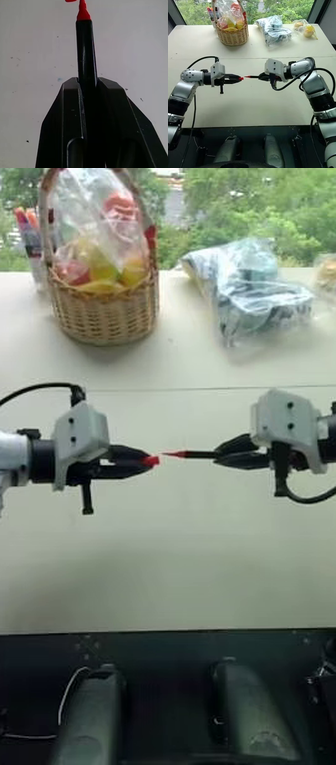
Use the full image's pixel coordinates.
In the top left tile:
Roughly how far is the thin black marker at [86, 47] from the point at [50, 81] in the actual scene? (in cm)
11.3 cm

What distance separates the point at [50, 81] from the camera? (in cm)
20.1 cm

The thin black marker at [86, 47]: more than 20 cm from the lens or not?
No

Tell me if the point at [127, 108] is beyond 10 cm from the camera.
No

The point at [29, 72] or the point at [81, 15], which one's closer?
The point at [81, 15]

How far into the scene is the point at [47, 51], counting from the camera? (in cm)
21.5 cm

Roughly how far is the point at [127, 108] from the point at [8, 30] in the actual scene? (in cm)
18.6 cm

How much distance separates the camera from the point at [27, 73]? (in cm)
19.5 cm

